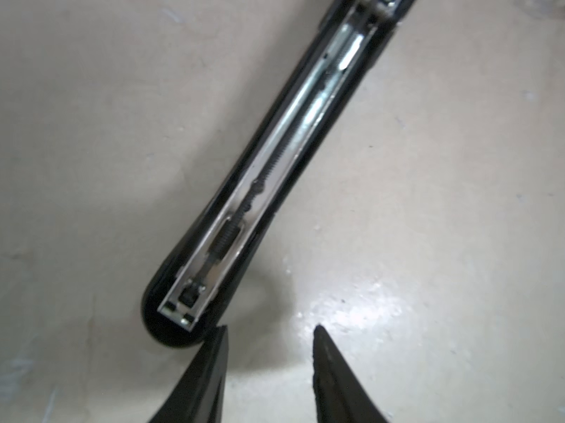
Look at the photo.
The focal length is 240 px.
Which is further off, the spot at pixel (520, 16) or the spot at pixel (98, 312)? Answer: The spot at pixel (520, 16)
Which is further off, the spot at pixel (8, 86) or the spot at pixel (435, 41)? Answer: The spot at pixel (435, 41)
Which is further off, the spot at pixel (472, 109) or the spot at pixel (230, 138)? Answer: The spot at pixel (472, 109)
What distance separates the spot at pixel (128, 52) from the camera? Roughly is fine. Answer: About 4 inches
